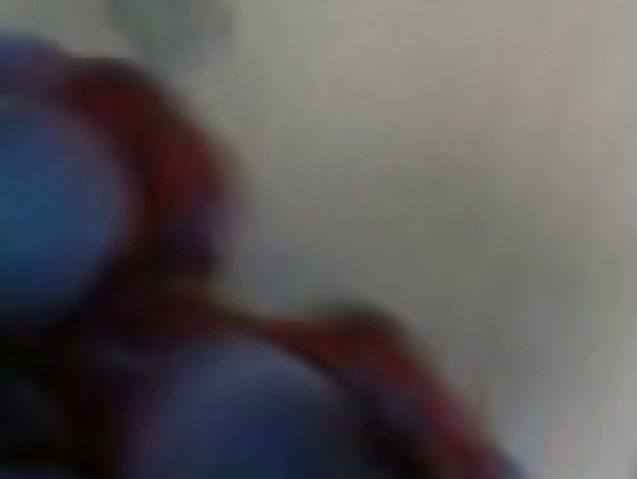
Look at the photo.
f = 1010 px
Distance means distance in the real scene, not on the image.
point (x=558, y=388) → point (x=621, y=374) length - 11 mm
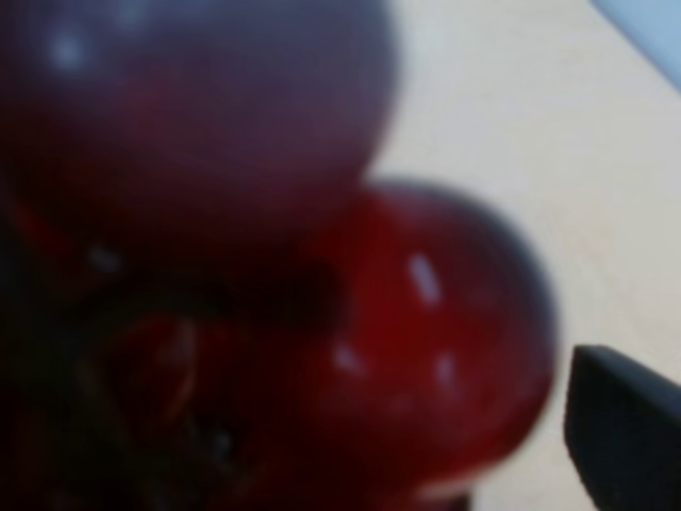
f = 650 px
point (x=659, y=312) → point (x=576, y=277) length - 48 mm
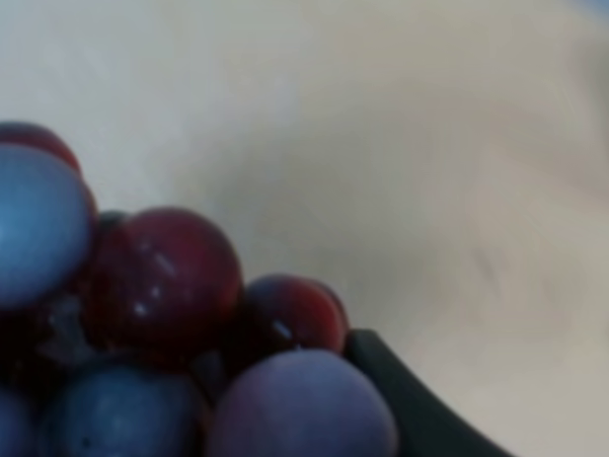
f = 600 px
point (x=582, y=137) → point (x=508, y=267) length - 90 mm
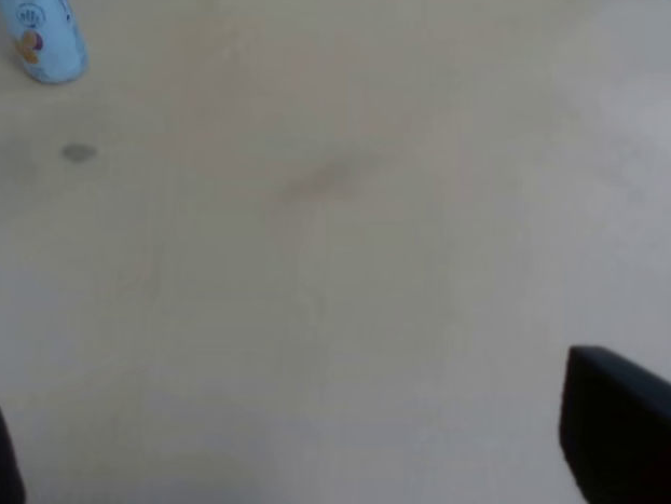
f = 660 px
point (x=167, y=167) → point (x=220, y=26) length - 148 mm
